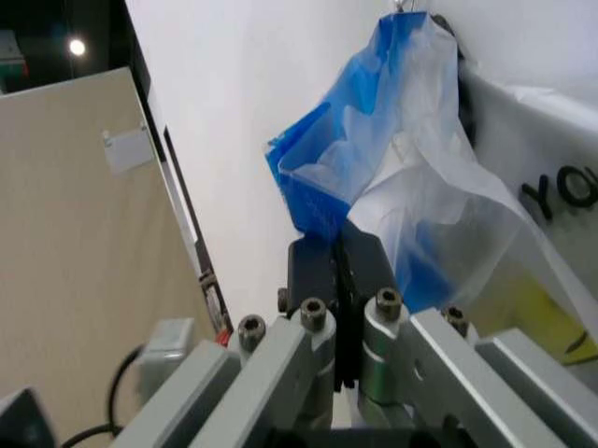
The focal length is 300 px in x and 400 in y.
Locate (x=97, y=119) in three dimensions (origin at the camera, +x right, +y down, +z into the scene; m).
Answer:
(-1.357, -0.561, 2.072)

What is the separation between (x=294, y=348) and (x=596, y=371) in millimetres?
322

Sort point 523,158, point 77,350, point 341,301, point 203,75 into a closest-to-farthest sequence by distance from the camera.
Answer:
point 341,301, point 523,158, point 203,75, point 77,350

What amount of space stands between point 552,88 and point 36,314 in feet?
7.532

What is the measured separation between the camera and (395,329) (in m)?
0.090

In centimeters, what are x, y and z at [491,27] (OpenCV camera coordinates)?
(17.7, -13.5, 27.0)

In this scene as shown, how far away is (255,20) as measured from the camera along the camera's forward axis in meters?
0.518

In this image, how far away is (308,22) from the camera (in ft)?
1.417

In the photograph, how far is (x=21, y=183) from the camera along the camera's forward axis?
1792 mm

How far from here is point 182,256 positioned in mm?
2169

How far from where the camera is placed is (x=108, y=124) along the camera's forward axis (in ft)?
6.888

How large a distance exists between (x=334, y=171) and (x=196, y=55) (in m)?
0.691

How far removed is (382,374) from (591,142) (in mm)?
241

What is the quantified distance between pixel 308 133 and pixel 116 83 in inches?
100.20

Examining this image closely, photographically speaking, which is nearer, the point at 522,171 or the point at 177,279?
the point at 522,171

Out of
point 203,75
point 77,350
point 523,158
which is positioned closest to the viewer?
point 523,158

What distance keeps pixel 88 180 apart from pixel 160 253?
0.568 meters

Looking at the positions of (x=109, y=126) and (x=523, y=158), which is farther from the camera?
(x=109, y=126)

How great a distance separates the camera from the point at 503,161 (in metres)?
0.278

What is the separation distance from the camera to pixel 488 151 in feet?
0.937

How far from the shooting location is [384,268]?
0.109 metres

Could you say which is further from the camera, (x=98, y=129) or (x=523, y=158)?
(x=98, y=129)

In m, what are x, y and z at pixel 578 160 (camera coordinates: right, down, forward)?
(0.219, -0.039, 0.231)
